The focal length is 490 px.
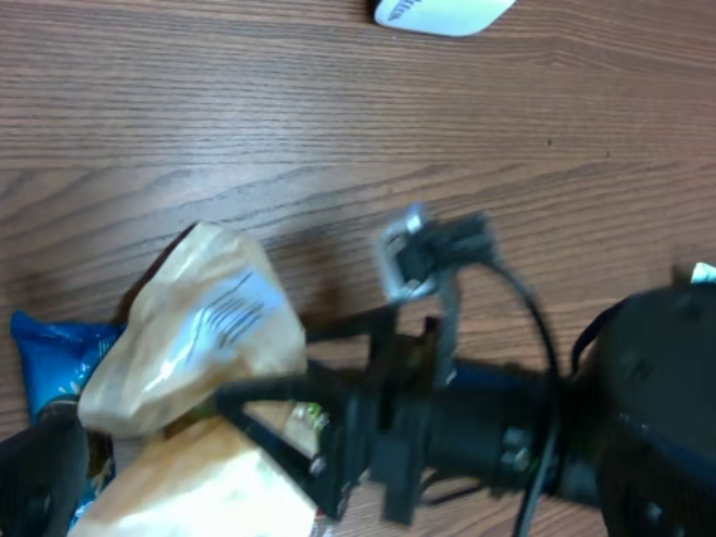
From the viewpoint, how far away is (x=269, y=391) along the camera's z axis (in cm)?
21.1

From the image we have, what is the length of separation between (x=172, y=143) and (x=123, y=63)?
0.171 ft

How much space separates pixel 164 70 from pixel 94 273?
12.8 centimetres

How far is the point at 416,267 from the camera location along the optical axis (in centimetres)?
20.5

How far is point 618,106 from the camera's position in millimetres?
436

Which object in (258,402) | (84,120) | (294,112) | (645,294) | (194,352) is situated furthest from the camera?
(294,112)

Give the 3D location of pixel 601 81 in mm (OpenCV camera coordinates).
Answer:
(210, -162, 426)

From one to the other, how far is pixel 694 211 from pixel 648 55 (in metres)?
0.16

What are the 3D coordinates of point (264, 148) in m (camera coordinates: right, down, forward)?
(-0.061, -0.078, 0.311)

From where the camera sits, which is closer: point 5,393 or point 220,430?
point 220,430

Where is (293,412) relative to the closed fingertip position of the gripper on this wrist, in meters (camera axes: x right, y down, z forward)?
(-0.024, 0.032, 0.126)

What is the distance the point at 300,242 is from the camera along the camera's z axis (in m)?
0.33

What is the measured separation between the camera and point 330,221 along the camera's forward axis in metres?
0.33

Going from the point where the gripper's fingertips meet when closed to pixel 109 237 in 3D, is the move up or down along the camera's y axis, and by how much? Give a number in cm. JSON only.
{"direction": "up", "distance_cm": 5.2}

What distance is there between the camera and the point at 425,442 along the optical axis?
0.20 meters

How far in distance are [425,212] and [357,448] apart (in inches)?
8.26

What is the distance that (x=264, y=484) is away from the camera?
227 millimetres

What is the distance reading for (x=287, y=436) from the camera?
0.22 meters

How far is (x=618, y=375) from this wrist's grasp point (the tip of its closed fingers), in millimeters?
104

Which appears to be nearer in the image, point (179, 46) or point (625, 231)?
point (179, 46)

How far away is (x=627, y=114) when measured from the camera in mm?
441

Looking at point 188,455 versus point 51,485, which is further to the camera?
point 188,455

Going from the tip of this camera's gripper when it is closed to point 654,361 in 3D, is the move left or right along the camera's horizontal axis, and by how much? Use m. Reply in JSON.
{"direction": "right", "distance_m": 0.097}

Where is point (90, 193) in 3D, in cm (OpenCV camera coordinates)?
(-15.5, -4.4, 27.2)

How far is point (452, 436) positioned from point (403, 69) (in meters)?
0.26

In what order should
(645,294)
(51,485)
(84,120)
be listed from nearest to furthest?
(51,485) → (645,294) → (84,120)

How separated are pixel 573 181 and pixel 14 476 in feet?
1.43
